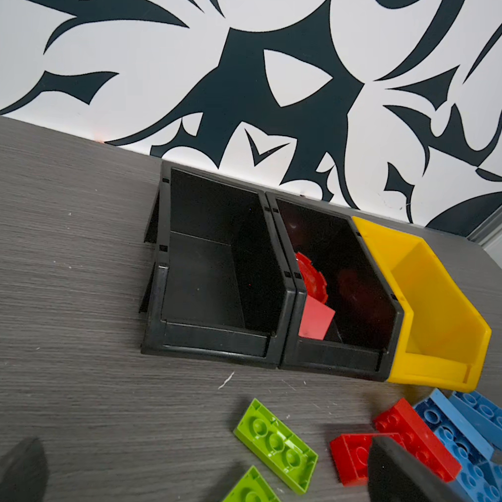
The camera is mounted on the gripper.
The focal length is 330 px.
In a left-right flipped copy of this picture, which side would the green lego @ (261,431) be on relative to the studs-up blue brick @ (499,426), right or left?
[1] right
[2] left
-> [1]
If things can only be pushed leftward in the camera's view, which of the green lego @ (261,431) or the studs-up blue lego @ (469,484) should be pushed to widen the gap between them?
[1] the studs-up blue lego
[2] the green lego
-> [2]
If I push the yellow bin @ (446,332) from its left side, will it move away from the centre or toward the centre of the photo?
[1] away from the centre
[2] toward the centre
-> [1]
